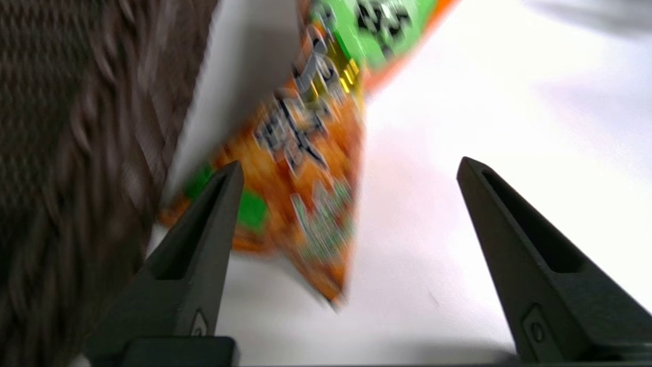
Distance, the spot at x=315, y=236 to the spot at x=293, y=92 (m)? Just the number.
=> 0.064
The spot at x=293, y=92 or the spot at x=204, y=19: which one is farther away from the camera?
=> spot at x=204, y=19
Tell me the distance between the camera and the spot at x=406, y=100. (in m) Just the number.
=> 0.226
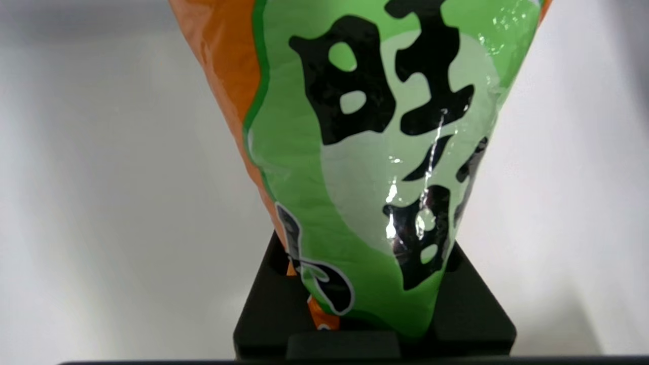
Distance, the spot at x=78, y=34 to the spot at x=185, y=204 (m)? Just the number.
=> 0.125
The spot at x=485, y=263 or the spot at x=185, y=204: which one is farther away from the camera?
=> spot at x=485, y=263
Tell me the distance between the camera and the spot at x=131, y=202. (in m) Just the number.
=> 0.205
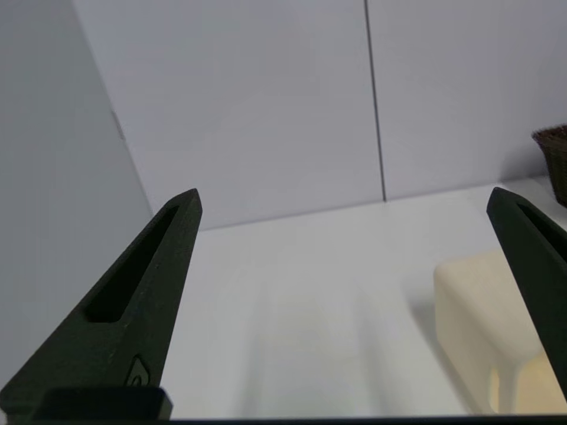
Distance, the spot at x=64, y=23 to the spot at x=403, y=91 (m)? Just the number.
=> 0.479
The spot at x=278, y=314 or the spot at x=403, y=91: which one is farther away from the camera?
=> spot at x=403, y=91
Tell me the distance between the camera and the spot at x=64, y=23. (in m) Just the number.
=> 0.530
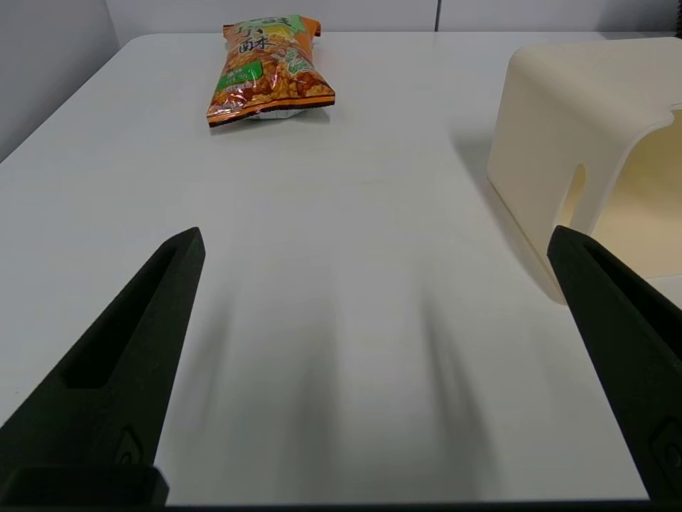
Distance, the spot at x=140, y=357 to the spot at x=563, y=124 (m)? Just the number.
=> 0.207
The spot at x=285, y=475 or the spot at x=140, y=357: which one is farther away from the camera?
=> spot at x=285, y=475
Tell me the distance between the camera and the spot at x=647, y=176. (in m) Just the number.
=> 0.294
